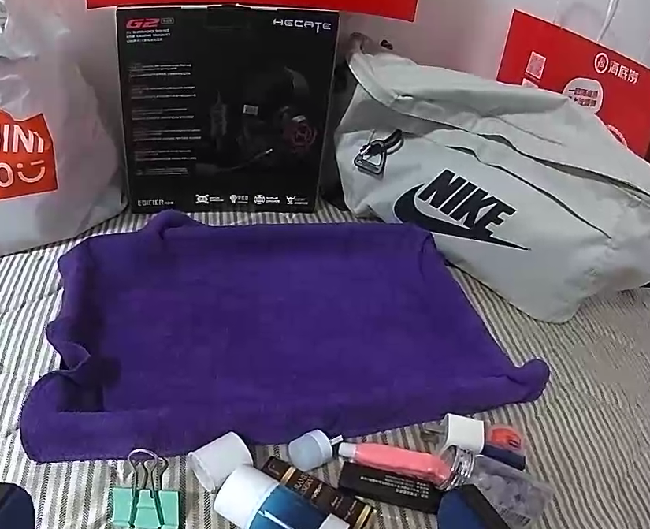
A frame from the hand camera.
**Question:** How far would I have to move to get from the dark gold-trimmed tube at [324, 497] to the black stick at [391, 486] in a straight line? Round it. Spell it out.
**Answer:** four centimetres

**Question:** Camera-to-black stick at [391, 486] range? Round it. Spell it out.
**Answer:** twenty-eight centimetres

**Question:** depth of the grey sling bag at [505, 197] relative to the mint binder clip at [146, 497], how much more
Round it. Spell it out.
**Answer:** nineteen centimetres

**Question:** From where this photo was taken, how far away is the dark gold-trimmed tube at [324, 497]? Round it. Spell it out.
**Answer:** twenty-seven centimetres

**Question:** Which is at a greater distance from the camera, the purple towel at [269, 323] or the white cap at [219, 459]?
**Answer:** the purple towel

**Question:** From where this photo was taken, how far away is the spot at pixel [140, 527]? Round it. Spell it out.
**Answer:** twenty-four centimetres

